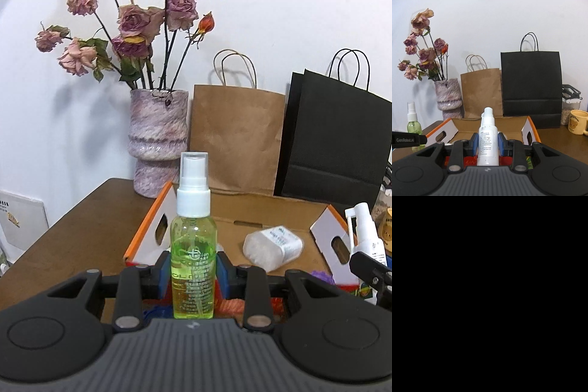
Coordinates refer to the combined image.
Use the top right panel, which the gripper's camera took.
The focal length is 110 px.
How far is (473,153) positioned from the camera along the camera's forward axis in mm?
88

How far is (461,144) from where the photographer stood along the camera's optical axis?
8.5 centimetres

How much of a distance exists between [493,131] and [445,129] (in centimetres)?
32.5

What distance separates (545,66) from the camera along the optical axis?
15.66 inches

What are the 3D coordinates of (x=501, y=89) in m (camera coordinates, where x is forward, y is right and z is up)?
(0.516, 0.054, 0.037)

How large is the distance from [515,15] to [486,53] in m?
0.279

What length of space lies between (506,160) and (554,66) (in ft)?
1.292

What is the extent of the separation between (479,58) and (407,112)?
2.493 feet

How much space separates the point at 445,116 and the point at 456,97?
0.379 ft

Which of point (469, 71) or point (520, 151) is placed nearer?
point (520, 151)

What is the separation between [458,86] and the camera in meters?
0.545

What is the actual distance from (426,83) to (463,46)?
0.350 meters

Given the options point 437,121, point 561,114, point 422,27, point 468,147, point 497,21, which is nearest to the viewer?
point 468,147

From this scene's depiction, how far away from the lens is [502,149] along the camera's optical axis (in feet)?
0.313

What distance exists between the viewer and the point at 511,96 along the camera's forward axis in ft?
1.473

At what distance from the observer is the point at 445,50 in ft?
1.169

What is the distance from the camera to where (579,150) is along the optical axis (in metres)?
0.240

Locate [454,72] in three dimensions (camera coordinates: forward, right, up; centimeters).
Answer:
(60.5, -19.7, 14.7)

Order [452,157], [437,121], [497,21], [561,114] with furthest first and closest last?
[437,121], [497,21], [561,114], [452,157]

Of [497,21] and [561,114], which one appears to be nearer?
[561,114]

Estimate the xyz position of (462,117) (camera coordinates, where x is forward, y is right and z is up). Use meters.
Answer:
(0.595, -0.152, -0.104)

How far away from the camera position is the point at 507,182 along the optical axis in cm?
4.1

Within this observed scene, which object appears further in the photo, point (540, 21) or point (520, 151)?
point (540, 21)
